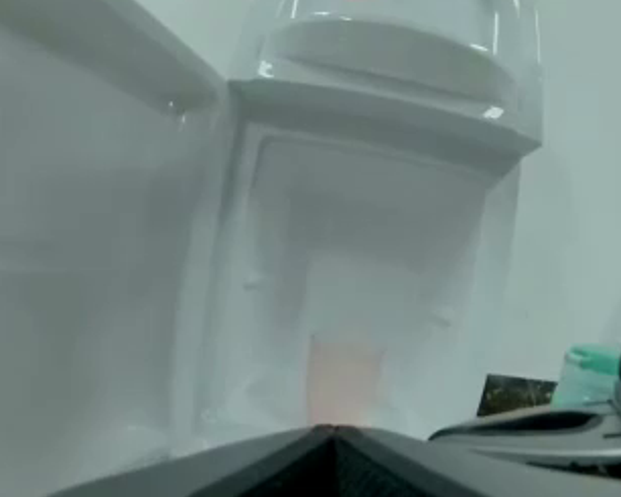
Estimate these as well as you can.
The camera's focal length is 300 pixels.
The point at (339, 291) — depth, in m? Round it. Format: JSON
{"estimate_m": 0.36}

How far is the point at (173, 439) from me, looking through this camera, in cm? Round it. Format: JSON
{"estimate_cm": 25}

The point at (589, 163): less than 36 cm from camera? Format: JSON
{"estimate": false}

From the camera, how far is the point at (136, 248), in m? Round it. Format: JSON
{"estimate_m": 0.23}

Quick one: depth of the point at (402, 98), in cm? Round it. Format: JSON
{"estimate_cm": 23}

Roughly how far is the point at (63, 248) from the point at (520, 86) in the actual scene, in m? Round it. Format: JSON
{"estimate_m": 0.38}

